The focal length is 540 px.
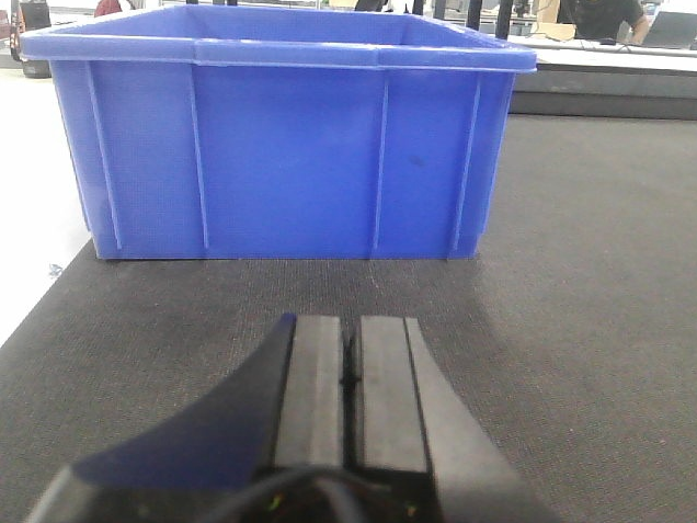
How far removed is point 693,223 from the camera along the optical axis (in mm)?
567

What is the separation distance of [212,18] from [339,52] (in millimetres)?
469

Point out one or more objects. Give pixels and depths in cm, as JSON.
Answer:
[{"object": "blue bin", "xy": [284, 151], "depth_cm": 39.3}]

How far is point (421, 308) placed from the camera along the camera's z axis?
0.39m

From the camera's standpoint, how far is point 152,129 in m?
0.37

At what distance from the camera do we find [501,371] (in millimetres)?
332

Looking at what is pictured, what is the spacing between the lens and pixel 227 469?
6.8 cm

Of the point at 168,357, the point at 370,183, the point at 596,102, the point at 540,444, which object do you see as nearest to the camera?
the point at 540,444

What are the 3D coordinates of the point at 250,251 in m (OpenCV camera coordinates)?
(-0.079, -0.008, 0.432)

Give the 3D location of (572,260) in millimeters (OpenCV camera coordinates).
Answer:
(192, -1, 471)

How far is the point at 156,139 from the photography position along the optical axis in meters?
0.38

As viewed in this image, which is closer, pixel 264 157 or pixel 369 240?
pixel 264 157

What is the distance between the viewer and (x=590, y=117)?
3.250 feet

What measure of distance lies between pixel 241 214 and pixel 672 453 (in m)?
0.31

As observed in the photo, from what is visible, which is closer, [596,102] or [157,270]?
[157,270]

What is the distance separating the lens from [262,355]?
10.6 cm

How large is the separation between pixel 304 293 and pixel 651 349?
0.769 feet

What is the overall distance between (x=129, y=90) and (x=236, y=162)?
0.278ft
